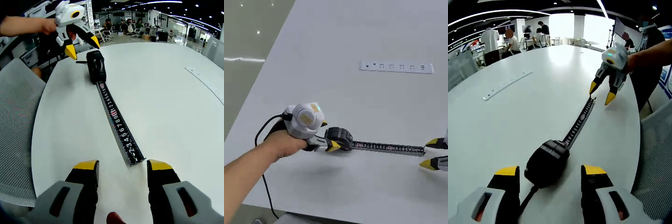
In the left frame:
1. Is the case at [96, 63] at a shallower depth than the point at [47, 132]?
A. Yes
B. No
B
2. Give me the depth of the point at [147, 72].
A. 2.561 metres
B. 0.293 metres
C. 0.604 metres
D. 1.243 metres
B
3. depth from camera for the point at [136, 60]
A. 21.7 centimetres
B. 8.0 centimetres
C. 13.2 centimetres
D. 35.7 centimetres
D
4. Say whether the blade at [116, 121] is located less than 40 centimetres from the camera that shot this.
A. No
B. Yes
B
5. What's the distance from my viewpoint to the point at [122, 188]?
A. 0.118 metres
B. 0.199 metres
A
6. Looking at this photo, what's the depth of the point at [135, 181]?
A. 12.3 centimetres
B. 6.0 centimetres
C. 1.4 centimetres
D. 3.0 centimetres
A
